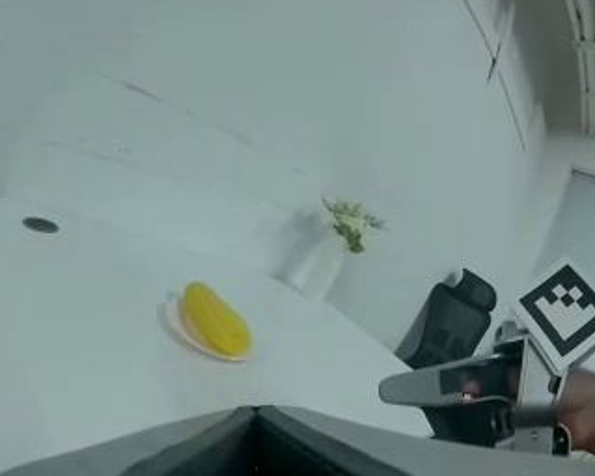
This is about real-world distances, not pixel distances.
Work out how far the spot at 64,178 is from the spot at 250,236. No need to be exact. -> 20 in
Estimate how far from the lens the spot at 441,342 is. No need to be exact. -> 67 in
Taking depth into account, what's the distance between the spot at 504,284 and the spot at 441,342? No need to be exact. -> 42 in
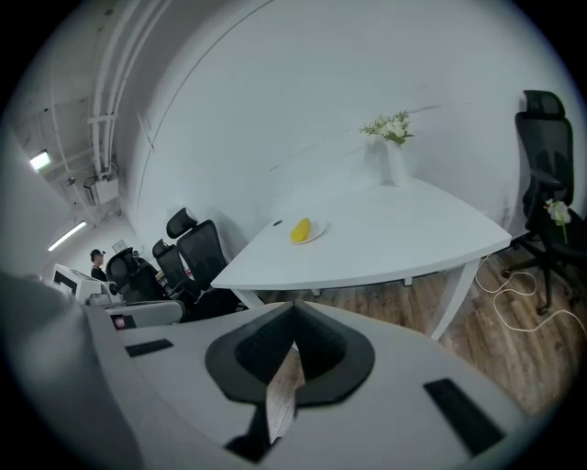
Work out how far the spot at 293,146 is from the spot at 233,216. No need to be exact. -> 30 in
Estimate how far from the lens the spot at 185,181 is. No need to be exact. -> 44 in
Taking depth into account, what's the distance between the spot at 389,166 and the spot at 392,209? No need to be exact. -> 15 in
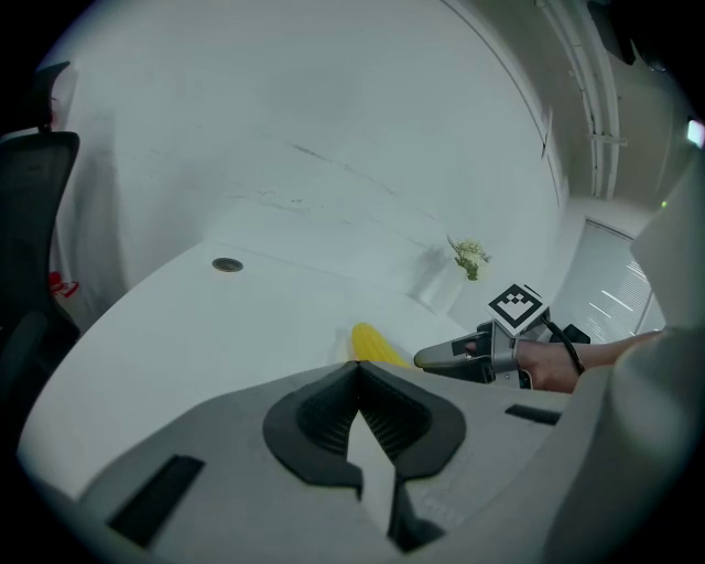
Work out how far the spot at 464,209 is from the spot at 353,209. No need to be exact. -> 20 in
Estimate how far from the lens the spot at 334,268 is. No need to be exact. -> 21 in
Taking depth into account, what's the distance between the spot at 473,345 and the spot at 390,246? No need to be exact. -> 17 in
